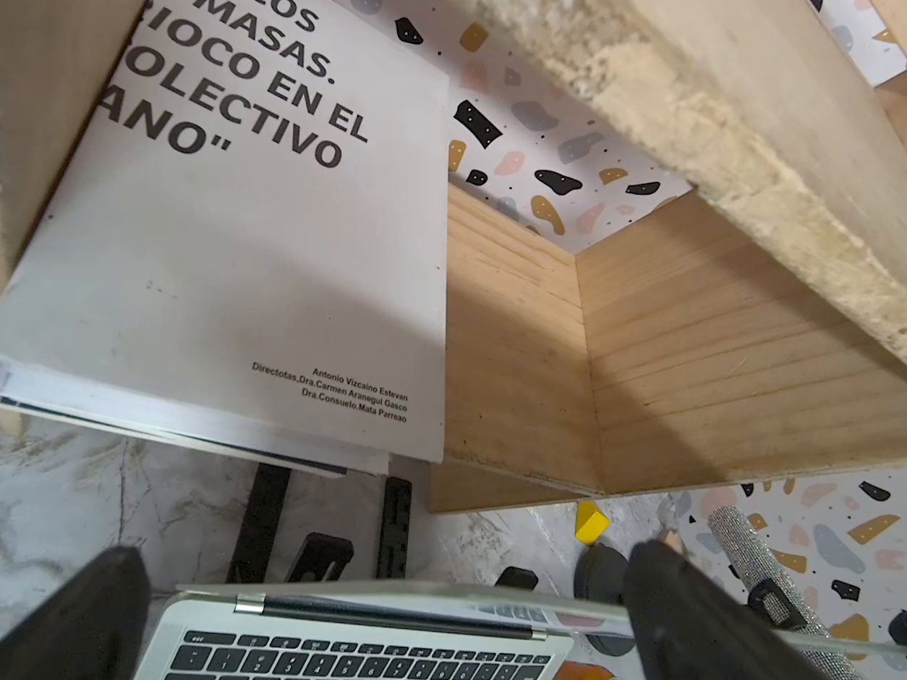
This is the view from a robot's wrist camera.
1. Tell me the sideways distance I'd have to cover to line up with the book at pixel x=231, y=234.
59 mm left
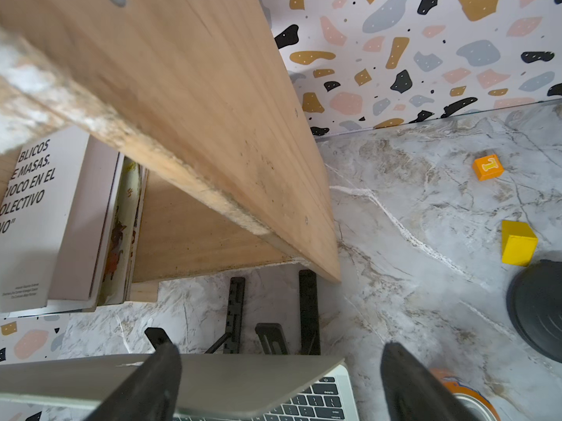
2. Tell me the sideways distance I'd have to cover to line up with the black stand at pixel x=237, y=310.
82 mm left
